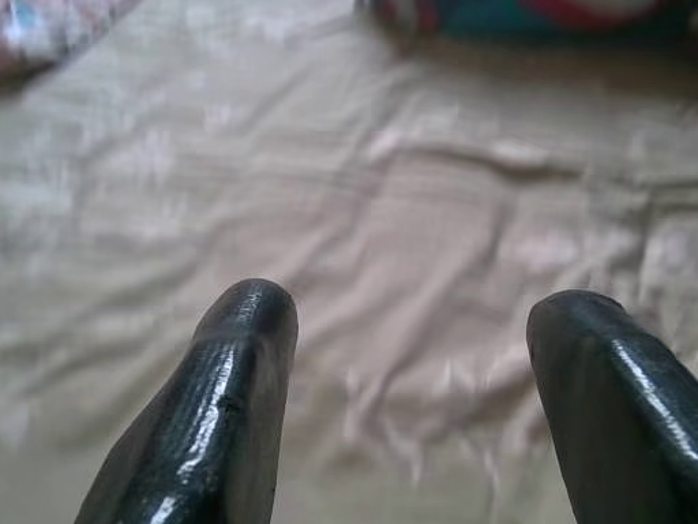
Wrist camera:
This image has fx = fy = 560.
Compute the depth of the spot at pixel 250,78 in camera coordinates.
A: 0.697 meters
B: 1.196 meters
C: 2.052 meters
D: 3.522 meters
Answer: A
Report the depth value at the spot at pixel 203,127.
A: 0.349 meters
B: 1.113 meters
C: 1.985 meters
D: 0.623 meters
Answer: D
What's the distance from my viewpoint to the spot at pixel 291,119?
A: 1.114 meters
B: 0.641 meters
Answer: B
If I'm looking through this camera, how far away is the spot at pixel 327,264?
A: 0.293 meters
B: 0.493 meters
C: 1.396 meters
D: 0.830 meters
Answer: B
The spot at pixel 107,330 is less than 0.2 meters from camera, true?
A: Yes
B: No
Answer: B
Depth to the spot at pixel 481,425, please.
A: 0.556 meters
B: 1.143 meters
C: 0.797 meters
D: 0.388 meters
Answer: D
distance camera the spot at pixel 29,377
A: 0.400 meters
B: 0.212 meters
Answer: A
